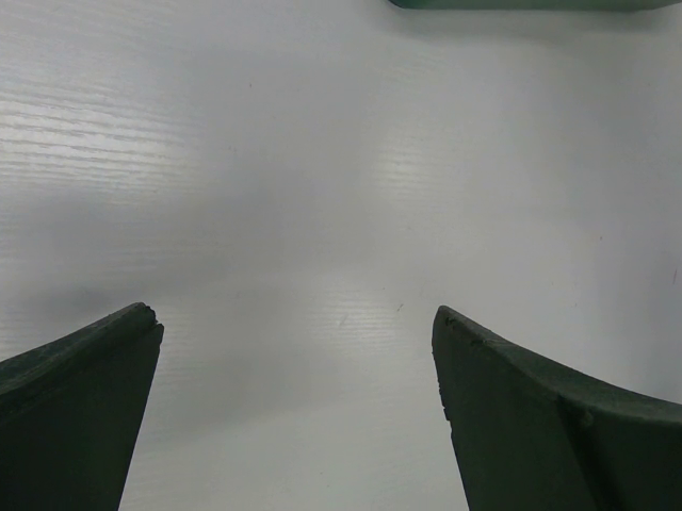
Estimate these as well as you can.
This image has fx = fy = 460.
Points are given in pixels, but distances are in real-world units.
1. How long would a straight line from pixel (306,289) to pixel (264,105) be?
10.1 cm
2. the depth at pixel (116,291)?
20.8 cm
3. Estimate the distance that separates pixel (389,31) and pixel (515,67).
10.8 cm
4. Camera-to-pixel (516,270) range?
35.4 cm
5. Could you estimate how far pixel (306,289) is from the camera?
26.1 cm
